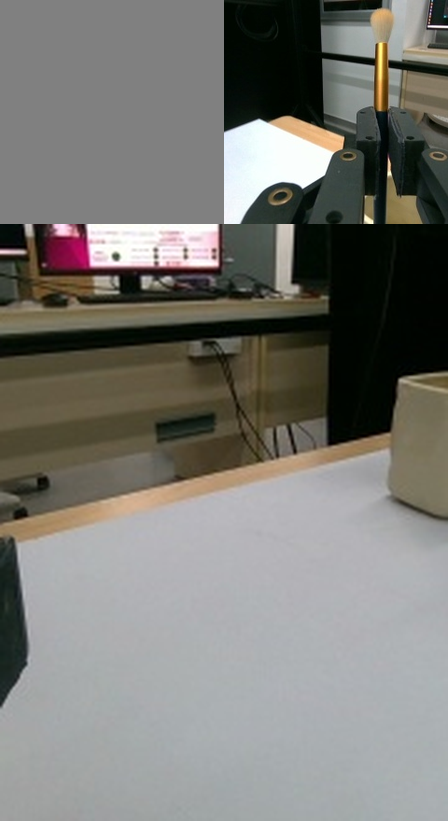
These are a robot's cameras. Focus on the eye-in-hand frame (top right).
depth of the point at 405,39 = 1.28 metres
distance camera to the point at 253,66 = 1.46 metres
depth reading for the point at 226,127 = 1.44 metres
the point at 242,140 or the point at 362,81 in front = the point at 242,140
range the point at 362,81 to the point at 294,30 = 0.62 metres
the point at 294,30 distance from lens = 1.47 metres
